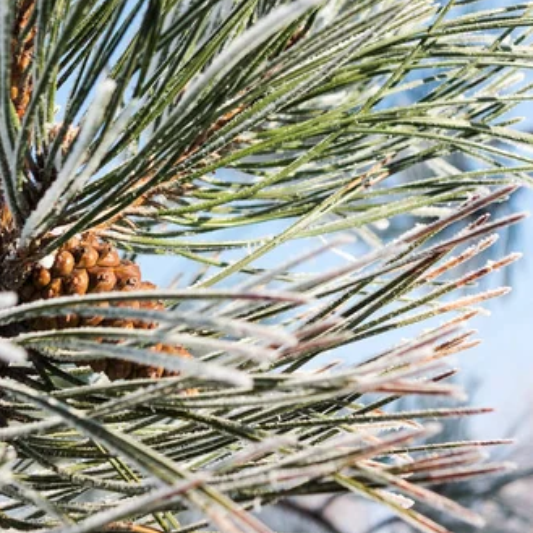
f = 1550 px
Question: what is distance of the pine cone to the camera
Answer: About 542mm.

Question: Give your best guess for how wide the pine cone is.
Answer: About 38mm.

